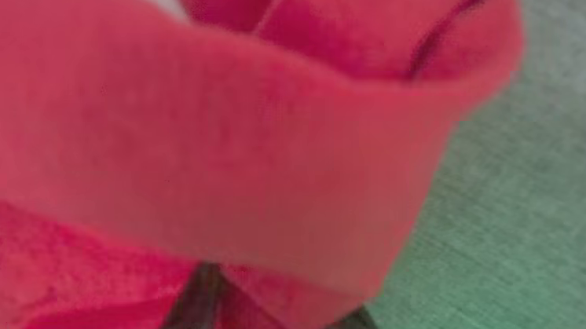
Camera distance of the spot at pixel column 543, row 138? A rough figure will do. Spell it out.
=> eight centimetres
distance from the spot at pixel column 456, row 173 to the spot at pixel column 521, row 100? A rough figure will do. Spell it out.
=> two centimetres
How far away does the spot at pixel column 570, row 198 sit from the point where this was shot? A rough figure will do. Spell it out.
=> eight centimetres
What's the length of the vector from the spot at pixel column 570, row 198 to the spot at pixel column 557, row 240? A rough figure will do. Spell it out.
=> one centimetre
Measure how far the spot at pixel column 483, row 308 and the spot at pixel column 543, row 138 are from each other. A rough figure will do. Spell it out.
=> four centimetres
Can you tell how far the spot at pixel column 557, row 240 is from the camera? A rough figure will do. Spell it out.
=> nine centimetres
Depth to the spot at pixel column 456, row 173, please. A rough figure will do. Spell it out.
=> nine centimetres
